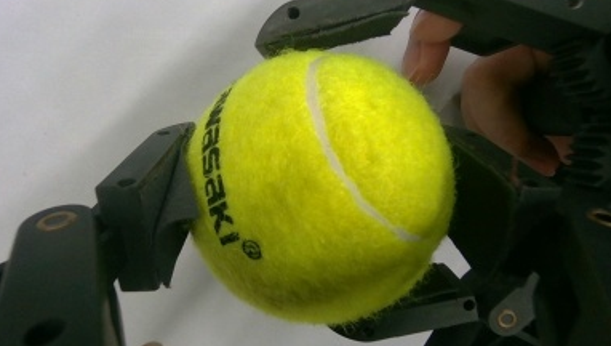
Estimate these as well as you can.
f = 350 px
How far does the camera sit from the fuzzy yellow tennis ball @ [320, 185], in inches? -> 2.2 inches.
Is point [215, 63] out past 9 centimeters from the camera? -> Yep.
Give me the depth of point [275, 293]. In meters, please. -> 0.065 meters.
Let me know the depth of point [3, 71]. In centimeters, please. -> 12.6 centimeters.
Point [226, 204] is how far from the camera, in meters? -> 0.064 meters.
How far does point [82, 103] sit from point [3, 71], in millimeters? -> 28 millimeters.
